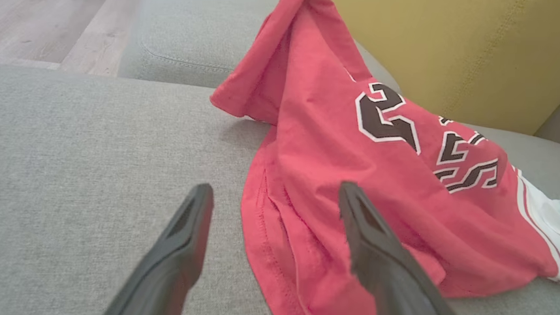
Input: So how far away from us is the yellow backrest located at (463, 14) in this picture?
a) 2492 mm
b) 1560 mm
c) 611 mm
d) 977 mm
Output: c
Input: depth of the surface at (529, 149)
a) 1016 mm
b) 2145 mm
c) 481 mm
d) 4532 mm
Output: c
Input: what is distance of the surface at (144, 220) to the camera
a) 194 mm
b) 408 mm
Output: a
Input: How far into the scene is the surface at (430, 171), counting from the camera?
a) 116 mm
b) 225 mm
Output: b
Input: What distance is the surface at (140, 162) from the camera at?
a) 30 mm
b) 117 mm
c) 59 mm
d) 233 mm
Output: d
Input: Depth reading at the surface at (445, 207)?
a) 124 mm
b) 220 mm
c) 70 mm
d) 39 mm
Output: b
Input: The surface at (35, 80) is how far from the camera?
a) 145 mm
b) 302 mm
c) 628 mm
d) 70 mm
Output: b
